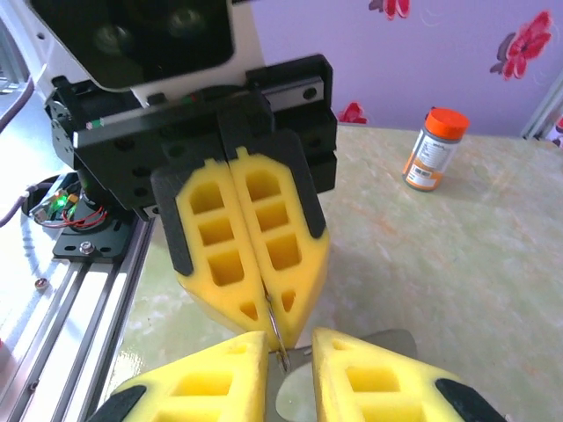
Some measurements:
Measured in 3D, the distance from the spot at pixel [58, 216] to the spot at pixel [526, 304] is 533 mm.
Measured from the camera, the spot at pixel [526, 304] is 374 mm away.
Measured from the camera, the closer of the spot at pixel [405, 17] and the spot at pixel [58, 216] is the spot at pixel [58, 216].
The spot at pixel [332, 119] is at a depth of 153 mm.
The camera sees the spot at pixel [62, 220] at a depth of 381 mm.
